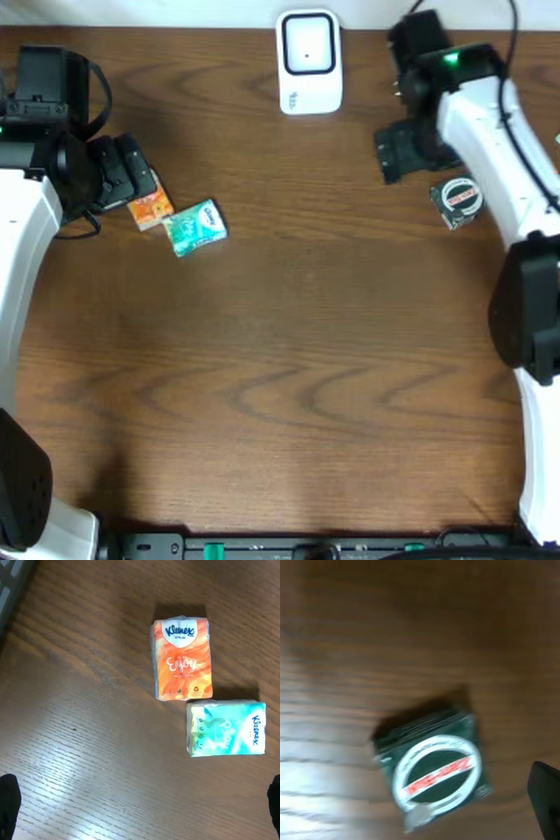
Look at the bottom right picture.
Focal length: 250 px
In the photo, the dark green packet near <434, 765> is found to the right of the gripper.
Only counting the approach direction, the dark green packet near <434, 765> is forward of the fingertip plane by 5 centimetres.
